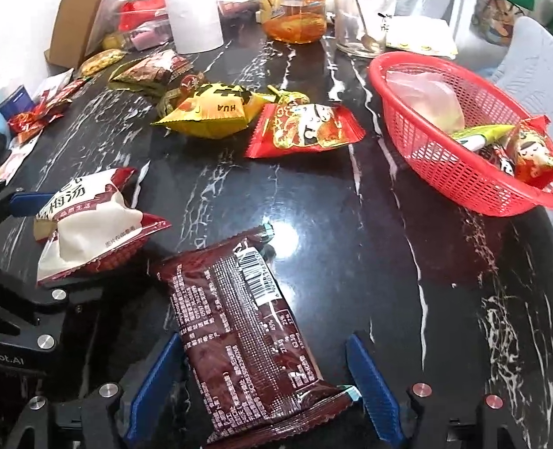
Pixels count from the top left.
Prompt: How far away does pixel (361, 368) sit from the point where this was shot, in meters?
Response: roughly 0.086 meters

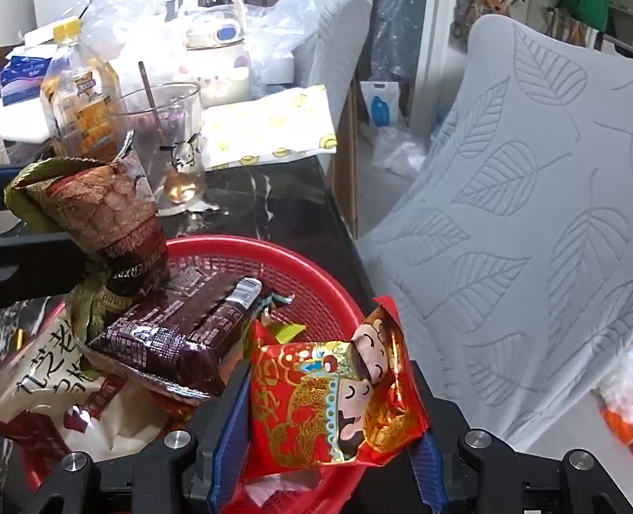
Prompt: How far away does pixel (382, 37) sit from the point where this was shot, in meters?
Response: roughly 1.810 meters

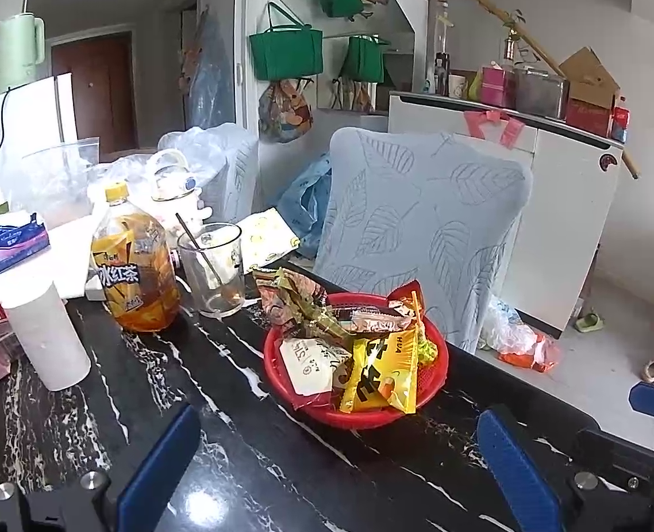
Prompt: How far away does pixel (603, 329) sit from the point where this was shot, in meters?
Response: roughly 1.534 meters

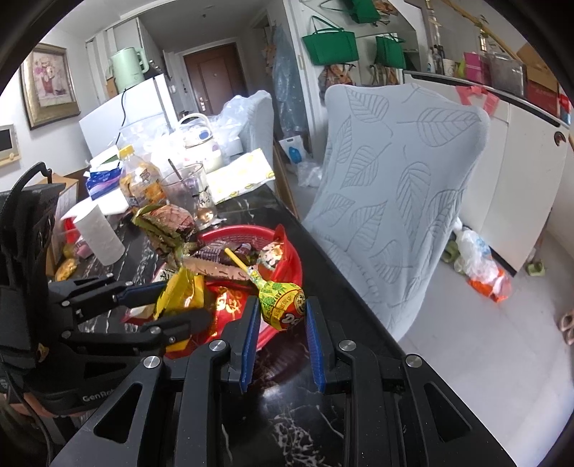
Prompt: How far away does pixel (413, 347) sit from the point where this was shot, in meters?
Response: roughly 0.775 meters

